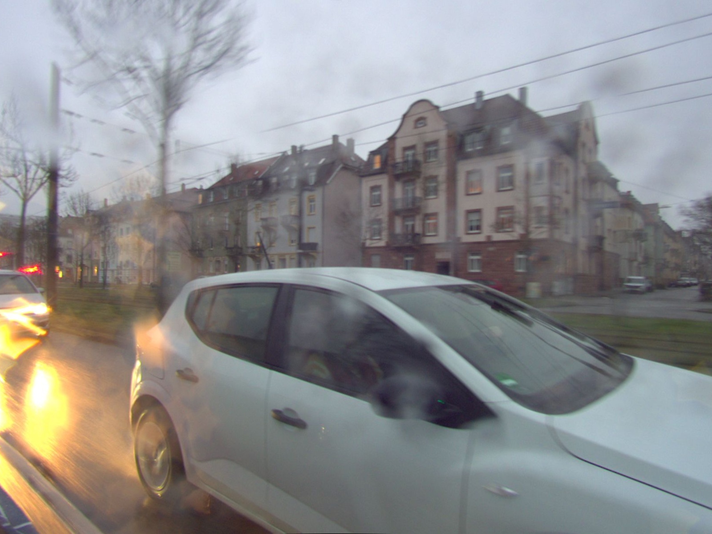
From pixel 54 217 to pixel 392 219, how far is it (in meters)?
33.0

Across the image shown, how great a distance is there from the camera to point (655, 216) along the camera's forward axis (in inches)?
482

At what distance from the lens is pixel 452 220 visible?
133ft

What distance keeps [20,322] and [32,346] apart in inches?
45.9

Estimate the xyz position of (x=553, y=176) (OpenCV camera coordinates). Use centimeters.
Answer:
(1546, -688, 3536)

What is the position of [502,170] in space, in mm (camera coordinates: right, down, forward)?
(12392, -7971, 38157)

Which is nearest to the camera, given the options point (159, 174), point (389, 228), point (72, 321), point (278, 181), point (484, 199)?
point (159, 174)

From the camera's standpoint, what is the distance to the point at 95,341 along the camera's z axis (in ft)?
31.2

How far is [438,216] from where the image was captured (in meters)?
41.3

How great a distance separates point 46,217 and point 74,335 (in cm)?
635

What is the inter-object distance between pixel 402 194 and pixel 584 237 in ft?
56.7

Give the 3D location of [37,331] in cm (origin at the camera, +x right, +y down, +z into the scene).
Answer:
(-745, 146, 1012)

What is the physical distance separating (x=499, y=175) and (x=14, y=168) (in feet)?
110

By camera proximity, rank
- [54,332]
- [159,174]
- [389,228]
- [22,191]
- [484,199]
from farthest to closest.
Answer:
[389,228] > [484,199] > [22,191] > [54,332] > [159,174]

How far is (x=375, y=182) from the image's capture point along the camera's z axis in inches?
1826

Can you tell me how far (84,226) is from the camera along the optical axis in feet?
141

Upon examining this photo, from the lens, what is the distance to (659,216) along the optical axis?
40.1 feet

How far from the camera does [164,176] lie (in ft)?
34.2

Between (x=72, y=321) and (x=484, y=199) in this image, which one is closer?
(x=72, y=321)

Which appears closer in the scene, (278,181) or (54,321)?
(54,321)

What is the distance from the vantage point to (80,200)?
4283cm

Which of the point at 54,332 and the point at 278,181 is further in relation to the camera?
the point at 278,181

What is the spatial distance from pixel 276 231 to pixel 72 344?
155ft
